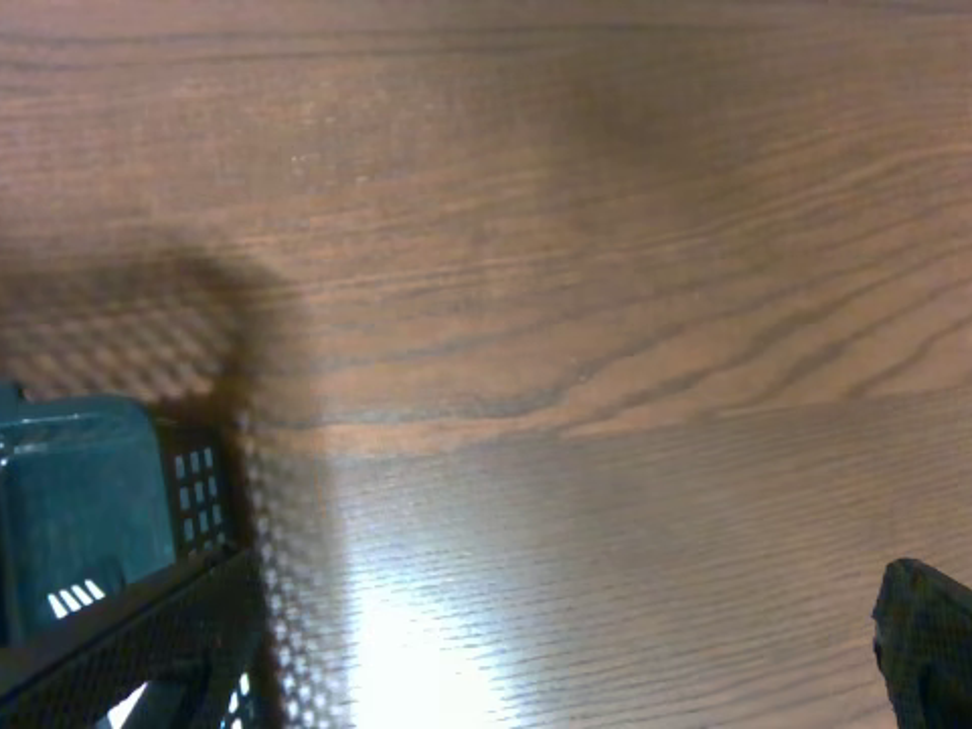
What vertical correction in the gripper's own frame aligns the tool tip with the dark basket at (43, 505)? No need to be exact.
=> down: 0.11 m
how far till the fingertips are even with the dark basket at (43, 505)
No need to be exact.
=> 0.17 m
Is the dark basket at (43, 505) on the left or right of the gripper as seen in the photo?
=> left
